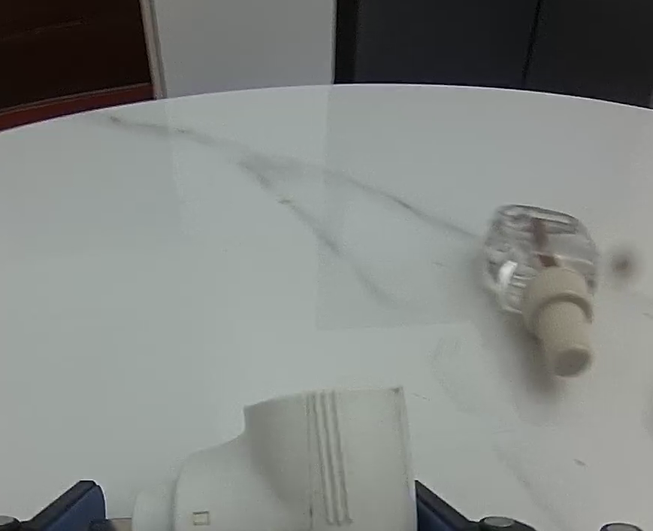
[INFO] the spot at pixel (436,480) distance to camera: 0.167 meters.
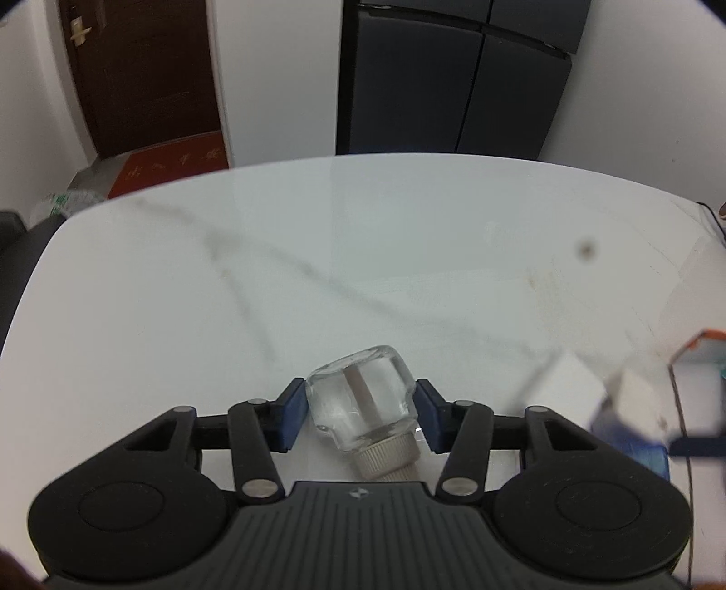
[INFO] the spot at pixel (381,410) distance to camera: 0.132 meters.
